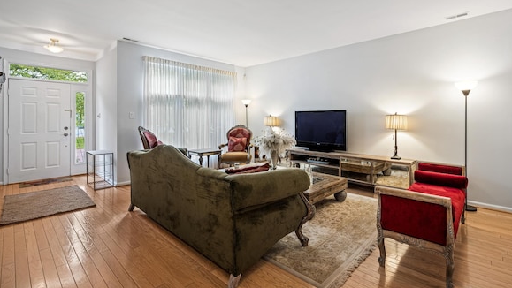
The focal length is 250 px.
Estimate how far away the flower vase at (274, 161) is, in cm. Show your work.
Edge pixels: (273, 150), (275, 169)
True span ~ 25.4 cm
Apparent span = sqrt((275 - 273)**2 + (169 - 150)**2) = 19 px
Distance from the camera = focal length * true span / apparent span = 250 * 25.4 / 19 = 334.2 cm
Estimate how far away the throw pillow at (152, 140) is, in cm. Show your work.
Edge pixels: (147, 130), (152, 148)
True span ~ 31.6 cm
Apparent span = sqrt((152 - 147)**2 + (148 - 130)**2) = 19 px
Distance from the camera = focal length * true span / apparent span = 250 * 31.6 / 19 = 415.8 cm
